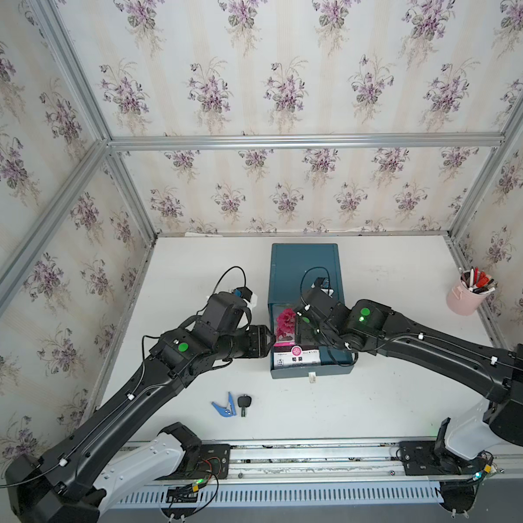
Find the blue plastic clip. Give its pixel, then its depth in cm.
(229, 411), 80.1 cm
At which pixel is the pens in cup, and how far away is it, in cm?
(477, 282), 96.5 cm
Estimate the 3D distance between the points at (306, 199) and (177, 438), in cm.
83.2
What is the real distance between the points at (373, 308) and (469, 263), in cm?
84.9
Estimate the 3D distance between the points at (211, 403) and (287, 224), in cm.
68.4
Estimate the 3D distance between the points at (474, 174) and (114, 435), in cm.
119.4
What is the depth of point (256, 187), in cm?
111.3
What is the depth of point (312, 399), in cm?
83.8
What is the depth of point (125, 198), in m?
1.087
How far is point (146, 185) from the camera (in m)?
1.084
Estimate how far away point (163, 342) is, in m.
0.503
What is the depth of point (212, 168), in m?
1.050
